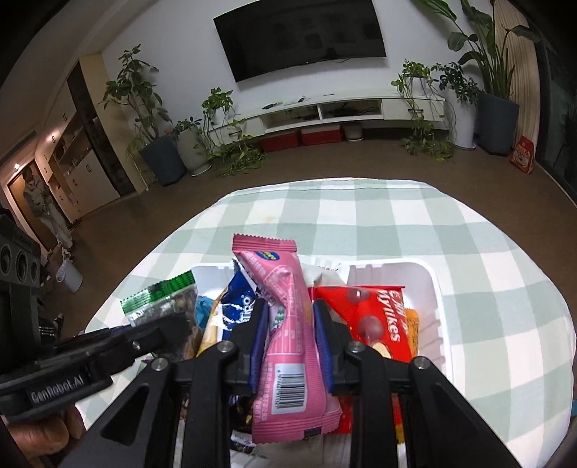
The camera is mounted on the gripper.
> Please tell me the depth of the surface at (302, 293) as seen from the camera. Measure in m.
about 0.098 m
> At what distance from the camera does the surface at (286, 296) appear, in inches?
about 3.6 in
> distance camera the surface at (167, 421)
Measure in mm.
about 42 mm
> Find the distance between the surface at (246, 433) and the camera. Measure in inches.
about 4.3 in
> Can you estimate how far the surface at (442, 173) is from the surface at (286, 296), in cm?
about 149.0 cm
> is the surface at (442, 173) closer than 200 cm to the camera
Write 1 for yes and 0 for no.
1
